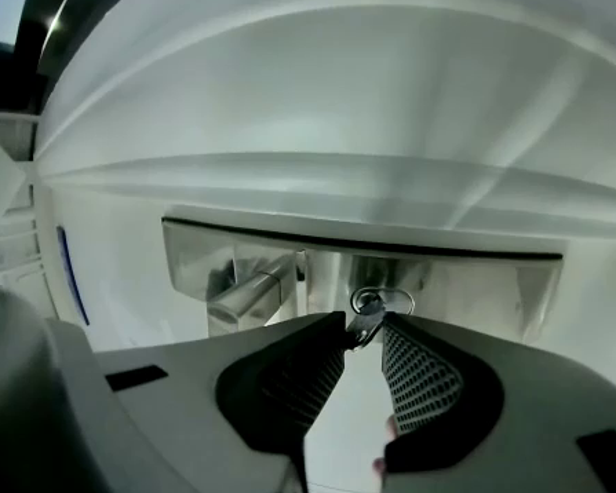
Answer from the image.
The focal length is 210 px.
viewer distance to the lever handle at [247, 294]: 0.121m.
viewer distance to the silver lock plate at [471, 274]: 0.100m.
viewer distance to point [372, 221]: 0.094m.
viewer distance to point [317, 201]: 0.100m.
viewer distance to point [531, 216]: 0.061m.
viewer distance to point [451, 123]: 0.060m.
